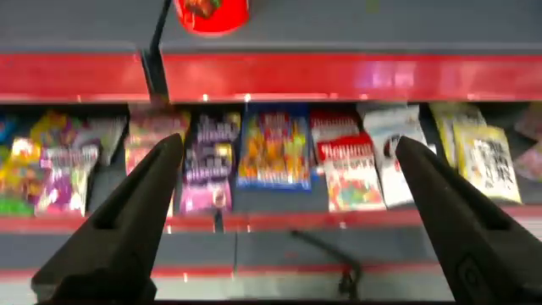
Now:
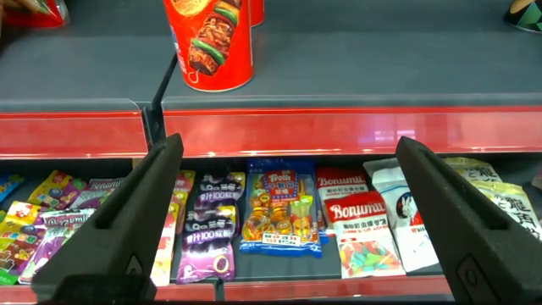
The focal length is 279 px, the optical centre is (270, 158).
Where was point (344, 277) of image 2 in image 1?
[331, 211]
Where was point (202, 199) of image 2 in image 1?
[200, 139]
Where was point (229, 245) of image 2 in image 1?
[226, 181]
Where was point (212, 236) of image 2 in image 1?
[210, 174]
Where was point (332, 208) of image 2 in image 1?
[323, 149]
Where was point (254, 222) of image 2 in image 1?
[249, 161]
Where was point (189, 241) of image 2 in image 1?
[189, 178]
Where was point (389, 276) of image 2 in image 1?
[371, 211]
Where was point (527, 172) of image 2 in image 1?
[511, 116]
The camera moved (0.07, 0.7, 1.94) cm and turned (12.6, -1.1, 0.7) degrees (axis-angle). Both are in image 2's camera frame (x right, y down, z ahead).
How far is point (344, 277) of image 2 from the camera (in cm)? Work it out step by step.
Same point in image 1: (331, 211)
Lens distortion: small
Without the rotation = (331, 211) rotated by (-12.6, 1.1, -0.7) degrees = (342, 278)
Parallax in x = 342 - 344 = -2 px, too small to triangulate
Depth by eye ≈ 53.3 cm
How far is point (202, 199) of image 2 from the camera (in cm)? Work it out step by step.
Same point in image 1: (200, 139)
Lens distortion: small
Without the rotation = (200, 139) rotated by (-12.6, 1.1, -0.7) degrees = (205, 201)
Parallax in x = 205 - 202 = 3 px, too small to triangulate
Depth by eye ≈ 63.4 cm
